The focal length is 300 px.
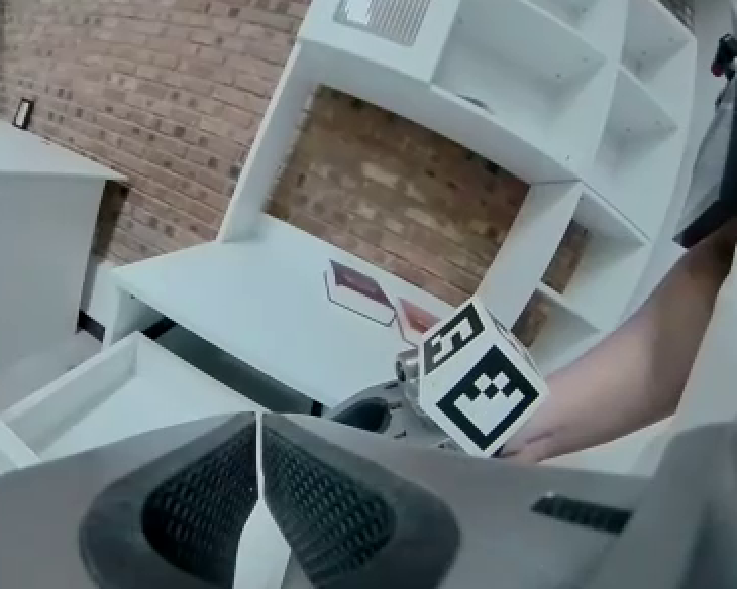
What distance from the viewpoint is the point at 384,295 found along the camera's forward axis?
2.646 feet

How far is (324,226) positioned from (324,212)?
0.045 meters

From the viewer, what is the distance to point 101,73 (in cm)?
71.1

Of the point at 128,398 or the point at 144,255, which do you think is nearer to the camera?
the point at 128,398

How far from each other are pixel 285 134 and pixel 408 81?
0.349 meters

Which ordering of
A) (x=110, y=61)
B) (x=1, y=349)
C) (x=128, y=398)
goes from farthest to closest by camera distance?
(x=110, y=61) → (x=1, y=349) → (x=128, y=398)

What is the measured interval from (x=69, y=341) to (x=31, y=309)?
1.004 feet

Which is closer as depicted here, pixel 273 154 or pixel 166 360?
pixel 166 360

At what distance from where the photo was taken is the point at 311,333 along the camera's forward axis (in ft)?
1.661

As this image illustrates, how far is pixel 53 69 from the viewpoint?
2.142ft

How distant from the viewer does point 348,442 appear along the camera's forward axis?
9.2 cm

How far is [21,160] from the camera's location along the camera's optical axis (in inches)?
17.76

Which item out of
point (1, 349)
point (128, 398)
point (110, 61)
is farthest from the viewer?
point (110, 61)

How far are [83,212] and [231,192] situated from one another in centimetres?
53.9

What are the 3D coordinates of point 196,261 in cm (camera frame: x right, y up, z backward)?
(-31.3, 6.0, -50.0)

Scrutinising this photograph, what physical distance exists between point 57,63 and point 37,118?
287 mm

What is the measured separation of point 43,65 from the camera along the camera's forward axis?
0.631m

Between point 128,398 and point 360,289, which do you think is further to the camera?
point 360,289

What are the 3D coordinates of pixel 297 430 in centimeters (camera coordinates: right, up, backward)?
(-2.2, -4.7, -10.0)

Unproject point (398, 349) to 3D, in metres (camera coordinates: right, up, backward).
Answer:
(0.064, -0.114, -0.653)

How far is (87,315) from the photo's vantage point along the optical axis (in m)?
0.947

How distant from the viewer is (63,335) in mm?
836

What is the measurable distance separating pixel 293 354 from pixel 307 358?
0.022 m
